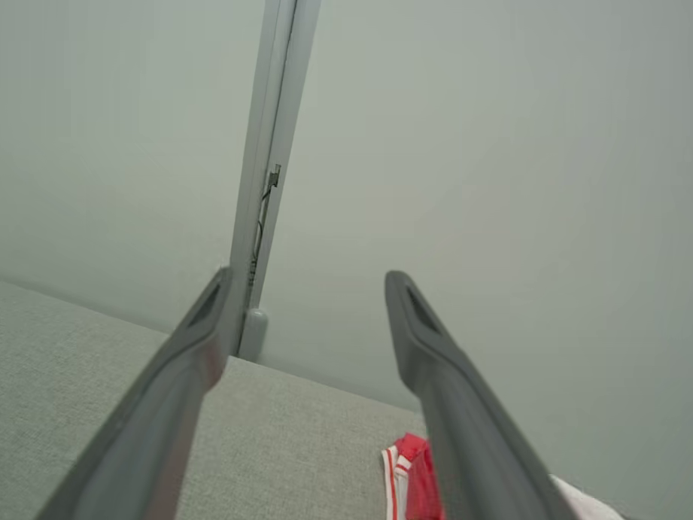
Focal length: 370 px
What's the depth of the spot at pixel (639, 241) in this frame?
53.2 cm
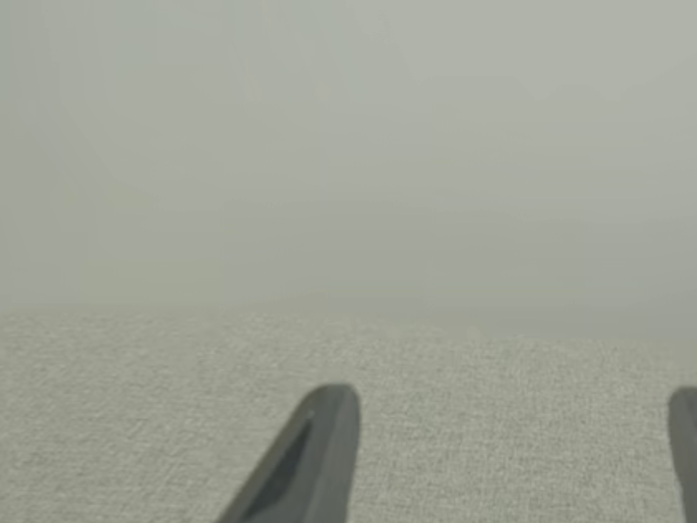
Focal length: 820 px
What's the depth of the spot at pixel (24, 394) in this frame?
40.2 cm
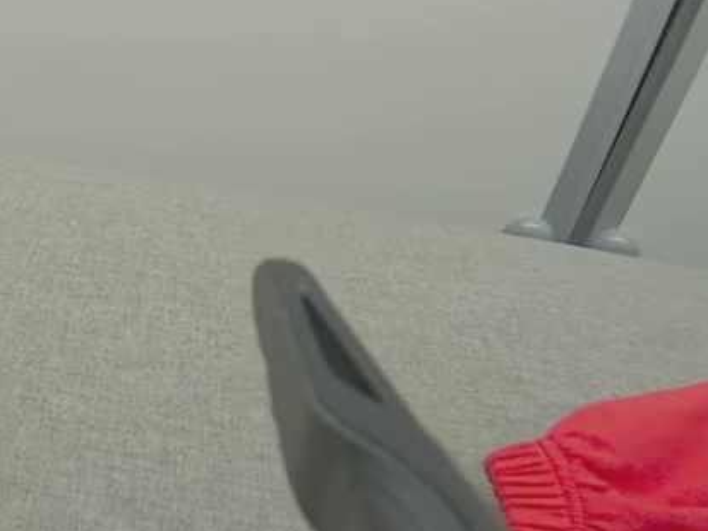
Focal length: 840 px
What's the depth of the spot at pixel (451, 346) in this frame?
32.6 cm
